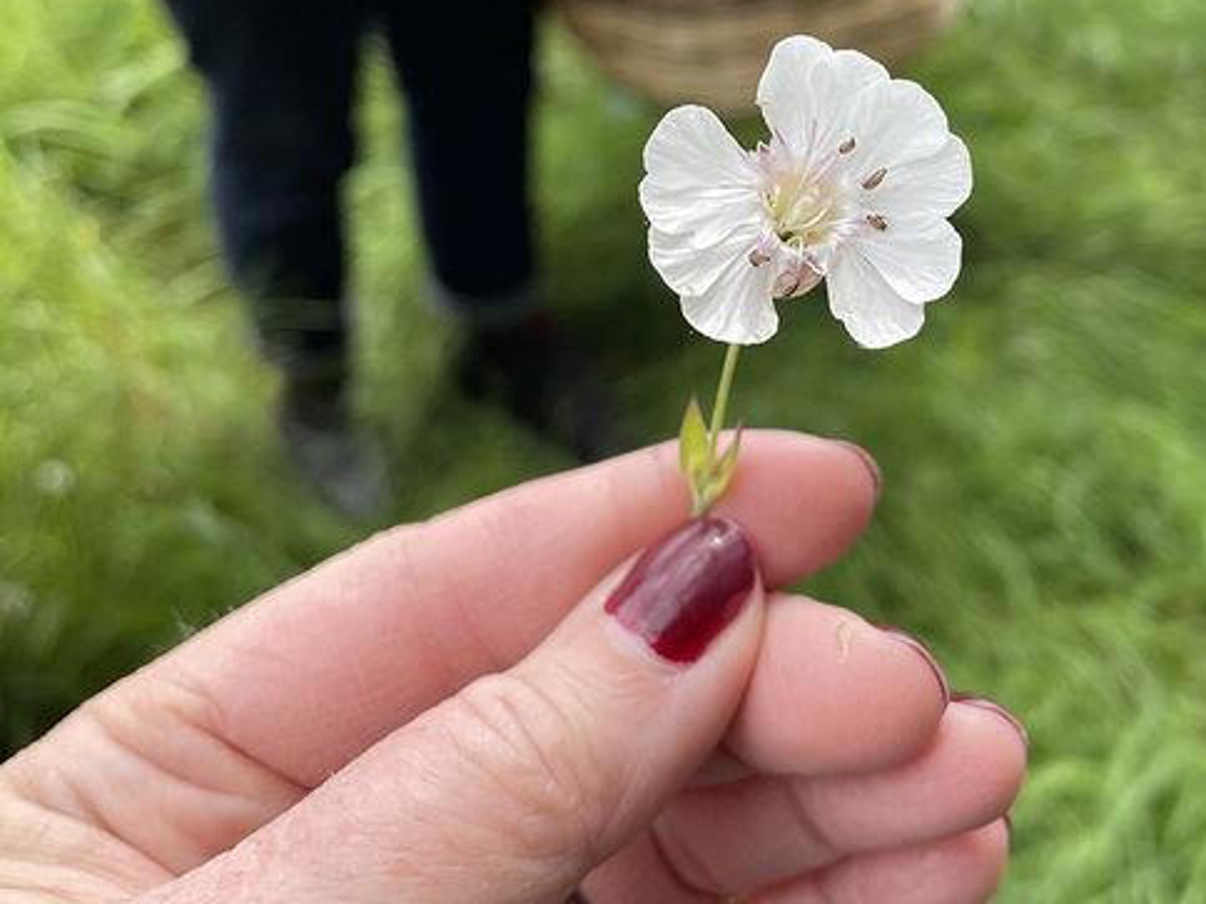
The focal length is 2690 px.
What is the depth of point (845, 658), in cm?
28.0
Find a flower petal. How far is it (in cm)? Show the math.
Position in the image: (696, 173)
Edges: (674, 110), (711, 222)
Size in the image = √((711 - 674)² + (222 - 110)²) = 118 px
True size ≈ 1.1 cm
Distance from the camera = focal length × true size / size in the image = 2690 × 1.1 / 118 = 25.1 cm
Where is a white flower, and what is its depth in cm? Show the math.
Position in the image: (808, 200)
Edges: (649, 235), (970, 165)
Size in the image = √((970 - 649)² + (235 - 165)²) = 329 px
True size ≈ 3.0 cm
Distance from the camera = focal length × true size / size in the image = 2690 × 3.0 / 329 = 24.5 cm
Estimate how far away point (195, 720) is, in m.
0.289
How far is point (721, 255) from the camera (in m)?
0.249
